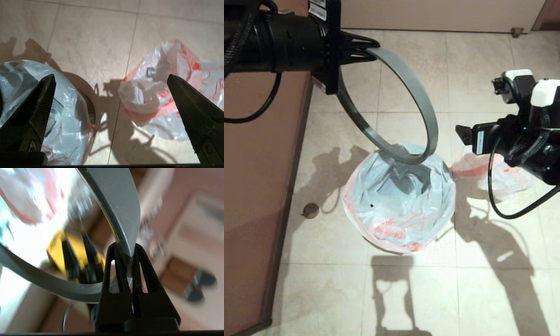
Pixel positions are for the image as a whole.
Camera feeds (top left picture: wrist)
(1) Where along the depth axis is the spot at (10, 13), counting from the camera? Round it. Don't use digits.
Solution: fifty-eight centimetres
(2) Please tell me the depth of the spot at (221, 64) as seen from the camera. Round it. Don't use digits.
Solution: forty-seven centimetres
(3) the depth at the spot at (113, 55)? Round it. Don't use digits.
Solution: fifty centimetres
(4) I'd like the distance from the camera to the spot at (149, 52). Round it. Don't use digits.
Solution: forty-nine centimetres
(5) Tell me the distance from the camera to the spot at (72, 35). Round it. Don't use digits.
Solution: fifty-three centimetres
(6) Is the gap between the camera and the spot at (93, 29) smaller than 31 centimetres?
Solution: no
